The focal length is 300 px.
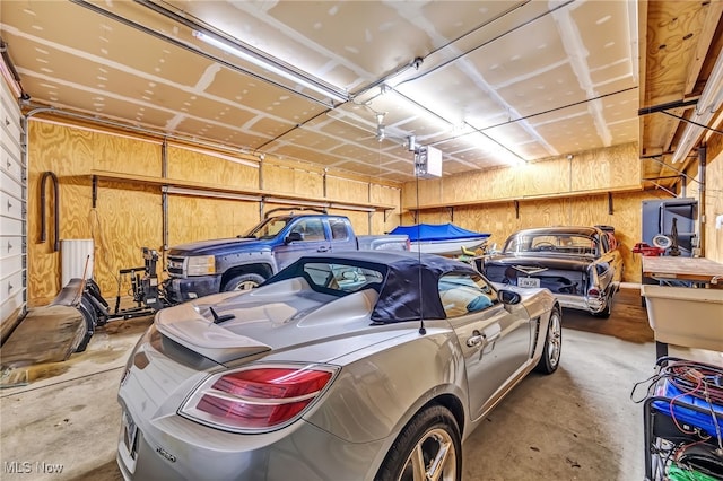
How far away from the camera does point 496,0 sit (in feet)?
9.93

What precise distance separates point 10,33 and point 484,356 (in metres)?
5.94

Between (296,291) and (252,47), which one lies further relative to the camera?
(252,47)

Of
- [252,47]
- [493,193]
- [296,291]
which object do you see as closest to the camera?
[296,291]

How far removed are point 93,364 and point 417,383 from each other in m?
3.87

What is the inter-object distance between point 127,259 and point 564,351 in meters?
7.89

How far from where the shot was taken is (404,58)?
3988 millimetres

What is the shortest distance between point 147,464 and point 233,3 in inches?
148

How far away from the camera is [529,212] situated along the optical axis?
9.99 meters

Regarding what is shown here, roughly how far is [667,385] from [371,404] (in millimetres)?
1701

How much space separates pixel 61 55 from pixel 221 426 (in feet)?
17.8

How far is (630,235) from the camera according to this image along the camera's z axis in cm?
847

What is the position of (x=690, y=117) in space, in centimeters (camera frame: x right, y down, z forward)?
(401, -149, 370)

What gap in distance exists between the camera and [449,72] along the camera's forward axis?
4.41 metres

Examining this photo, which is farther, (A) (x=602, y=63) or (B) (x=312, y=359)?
(A) (x=602, y=63)

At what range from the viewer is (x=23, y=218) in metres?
4.99

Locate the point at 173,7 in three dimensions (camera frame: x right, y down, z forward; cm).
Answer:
(-195, -242, 314)

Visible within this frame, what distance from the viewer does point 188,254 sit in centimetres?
454

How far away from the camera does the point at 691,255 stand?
17.1ft

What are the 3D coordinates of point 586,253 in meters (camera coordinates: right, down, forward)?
(3.67, 0.21, 4.94)

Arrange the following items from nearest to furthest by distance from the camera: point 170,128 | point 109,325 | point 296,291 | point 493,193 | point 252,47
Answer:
point 296,291, point 252,47, point 109,325, point 170,128, point 493,193

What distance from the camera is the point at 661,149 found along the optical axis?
555 cm

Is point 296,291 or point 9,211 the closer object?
point 296,291
